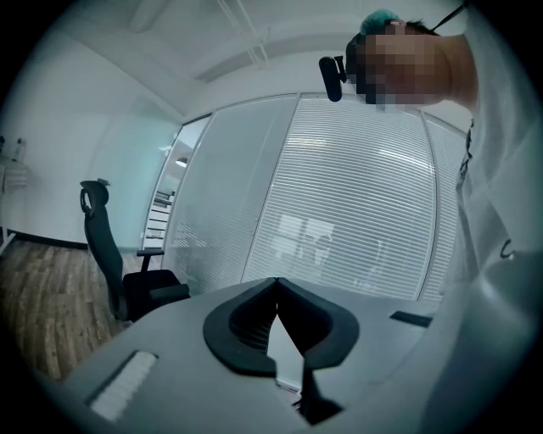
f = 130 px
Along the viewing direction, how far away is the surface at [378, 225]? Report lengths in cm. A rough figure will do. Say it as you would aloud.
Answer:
fifty-nine centimetres
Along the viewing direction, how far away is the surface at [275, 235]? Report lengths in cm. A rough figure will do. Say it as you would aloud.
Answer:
eighty centimetres
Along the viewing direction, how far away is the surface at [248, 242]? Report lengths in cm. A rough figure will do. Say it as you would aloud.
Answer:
eighty-five centimetres
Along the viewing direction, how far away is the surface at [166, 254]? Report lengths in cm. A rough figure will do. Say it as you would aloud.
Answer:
one hundred twenty centimetres
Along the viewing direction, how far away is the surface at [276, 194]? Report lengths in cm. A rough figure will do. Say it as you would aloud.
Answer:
eighty-four centimetres
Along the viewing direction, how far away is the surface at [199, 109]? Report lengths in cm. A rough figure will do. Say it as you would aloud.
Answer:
one hundred fifty-four centimetres
